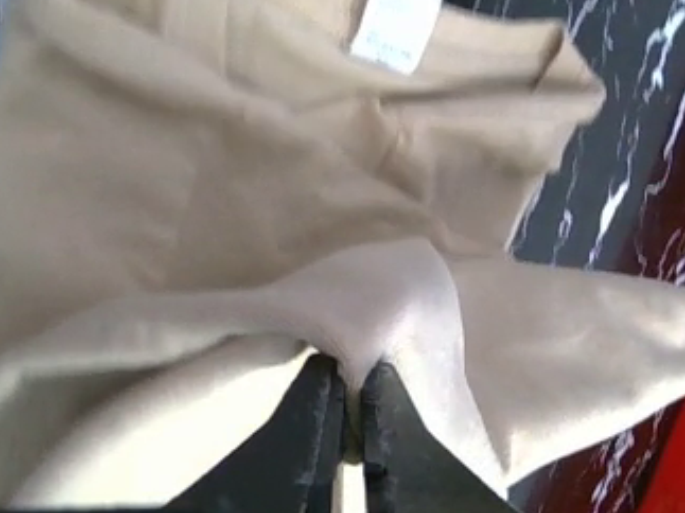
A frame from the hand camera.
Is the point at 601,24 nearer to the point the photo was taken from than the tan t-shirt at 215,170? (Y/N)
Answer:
N
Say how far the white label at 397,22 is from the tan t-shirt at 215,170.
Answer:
8.2 centimeters
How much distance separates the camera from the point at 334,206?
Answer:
About 27.5 centimeters from the camera.
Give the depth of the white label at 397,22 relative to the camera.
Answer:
Roughly 28.0 centimeters.
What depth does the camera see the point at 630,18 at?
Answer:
Around 37.4 centimeters.
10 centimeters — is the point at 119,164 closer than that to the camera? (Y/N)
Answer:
N
